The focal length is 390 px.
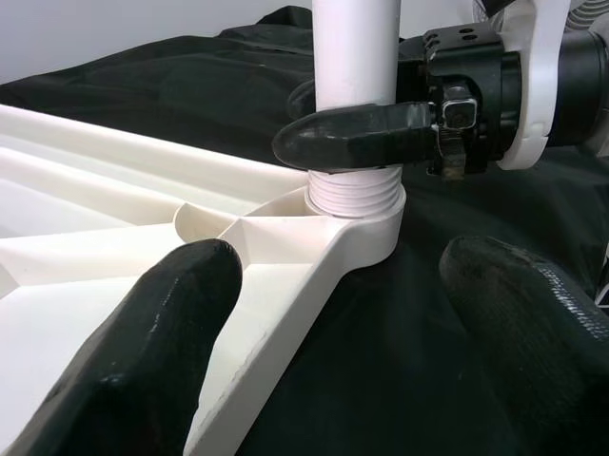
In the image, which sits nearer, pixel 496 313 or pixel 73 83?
pixel 496 313

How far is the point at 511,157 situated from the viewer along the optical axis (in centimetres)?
16.1

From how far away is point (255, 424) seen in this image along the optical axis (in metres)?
0.152

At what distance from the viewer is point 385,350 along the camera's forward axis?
0.575ft

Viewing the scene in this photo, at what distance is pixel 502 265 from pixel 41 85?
539 mm

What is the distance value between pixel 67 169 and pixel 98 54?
341 mm

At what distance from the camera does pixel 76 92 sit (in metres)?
0.439

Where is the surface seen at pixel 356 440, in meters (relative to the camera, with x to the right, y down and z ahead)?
(0.018, 0.080, 0.144)

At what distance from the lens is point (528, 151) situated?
155mm

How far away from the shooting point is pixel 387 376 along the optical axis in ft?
0.539

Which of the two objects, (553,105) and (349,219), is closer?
(553,105)

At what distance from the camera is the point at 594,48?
144 millimetres

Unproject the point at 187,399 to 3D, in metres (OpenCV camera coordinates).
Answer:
(-0.021, 0.030, 0.068)

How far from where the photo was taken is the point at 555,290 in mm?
67

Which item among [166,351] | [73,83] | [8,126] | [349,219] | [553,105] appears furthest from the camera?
[73,83]

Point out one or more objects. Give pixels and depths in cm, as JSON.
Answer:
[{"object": "corner socket", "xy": [380, 233], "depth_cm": 20.1}]

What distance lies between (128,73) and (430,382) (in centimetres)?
48.5

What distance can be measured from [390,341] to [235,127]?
0.840 feet
